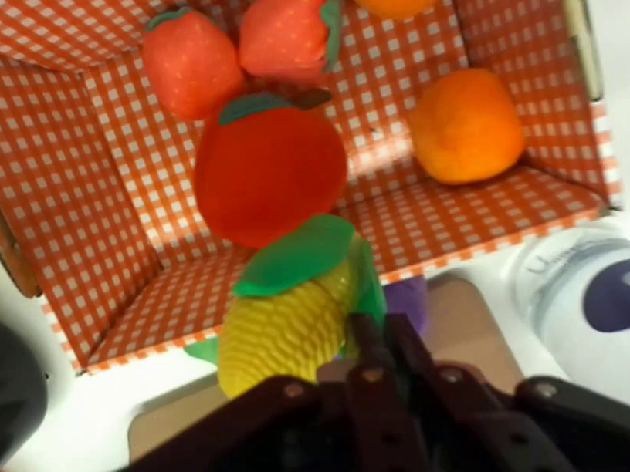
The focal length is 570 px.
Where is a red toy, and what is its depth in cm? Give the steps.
Pixel: (271, 166)
Edges: (197, 200), (334, 128)
Apparent size = sqrt((334 - 197)**2 + (200 - 128)**2) = 155 px
True size ~ 7.4 cm
Distance from the camera = focal length * true size / apparent size = 570 * 7.4 / 155 = 27.2 cm
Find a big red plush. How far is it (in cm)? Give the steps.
Pixel: (192, 68)
Edges: (152, 88), (225, 35)
Apparent size = sqrt((225 - 152)**2 + (88 - 35)**2) = 90 px
True size ~ 4.5 cm
Distance from the camera = focal length * true size / apparent size = 570 * 4.5 / 90 = 28.5 cm
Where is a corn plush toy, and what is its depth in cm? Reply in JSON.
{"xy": [309, 282], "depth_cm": 17.4}
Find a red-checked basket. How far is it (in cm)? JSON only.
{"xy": [72, 155], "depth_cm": 30.6}
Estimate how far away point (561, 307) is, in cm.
27.4
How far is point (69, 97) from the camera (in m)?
0.313
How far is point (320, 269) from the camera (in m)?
0.177
